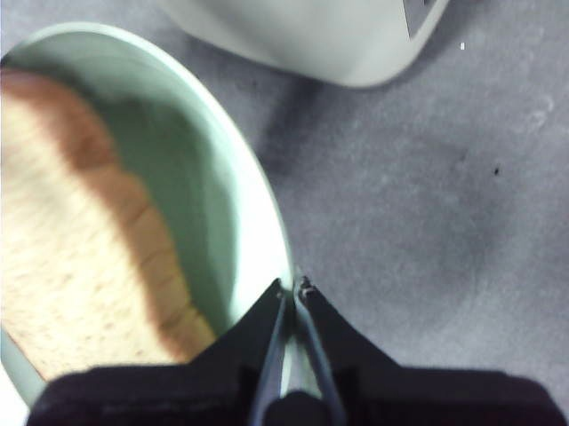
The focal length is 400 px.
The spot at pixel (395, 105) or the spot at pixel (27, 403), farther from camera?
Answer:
spot at pixel (395, 105)
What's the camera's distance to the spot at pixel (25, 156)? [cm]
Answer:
14.8
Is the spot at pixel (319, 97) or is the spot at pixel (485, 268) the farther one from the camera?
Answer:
spot at pixel (319, 97)
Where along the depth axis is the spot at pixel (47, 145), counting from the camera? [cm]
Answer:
14.6
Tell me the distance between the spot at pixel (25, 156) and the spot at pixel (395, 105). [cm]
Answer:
25.6
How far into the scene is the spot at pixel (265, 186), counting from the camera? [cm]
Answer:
13.2
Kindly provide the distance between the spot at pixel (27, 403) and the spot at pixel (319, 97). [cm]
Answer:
28.7
